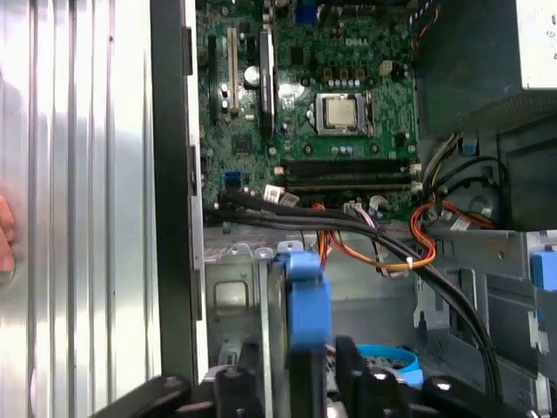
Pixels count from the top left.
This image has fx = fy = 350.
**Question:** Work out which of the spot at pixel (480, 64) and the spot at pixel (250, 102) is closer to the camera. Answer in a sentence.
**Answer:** When the spot at pixel (480, 64) and the spot at pixel (250, 102) are compared by distance to the camera, the closer is the spot at pixel (480, 64).

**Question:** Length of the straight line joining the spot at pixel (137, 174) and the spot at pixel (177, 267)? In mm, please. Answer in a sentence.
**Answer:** The spot at pixel (137, 174) and the spot at pixel (177, 267) are 209 millimetres apart.

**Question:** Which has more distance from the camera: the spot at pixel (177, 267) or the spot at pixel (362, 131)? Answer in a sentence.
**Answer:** Checking the spot at pixel (362, 131) against the spot at pixel (177, 267), the farther from the camera turns out to be the spot at pixel (362, 131).

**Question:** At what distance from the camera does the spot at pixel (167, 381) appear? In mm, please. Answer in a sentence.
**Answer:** The spot at pixel (167, 381) appears at a camera distance of 104 millimetres.

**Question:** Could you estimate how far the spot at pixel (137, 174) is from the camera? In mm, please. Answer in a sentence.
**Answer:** The spot at pixel (137, 174) appears at a camera distance of 374 millimetres.

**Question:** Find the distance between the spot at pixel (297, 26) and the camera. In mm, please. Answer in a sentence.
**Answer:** In camera coordinates, the spot at pixel (297, 26) has a depth of 378 millimetres.

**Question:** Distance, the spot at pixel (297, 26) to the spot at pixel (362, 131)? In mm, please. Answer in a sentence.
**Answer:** The spot at pixel (362, 131) lies at a distance from the spot at pixel (297, 26) of about 137 millimetres.

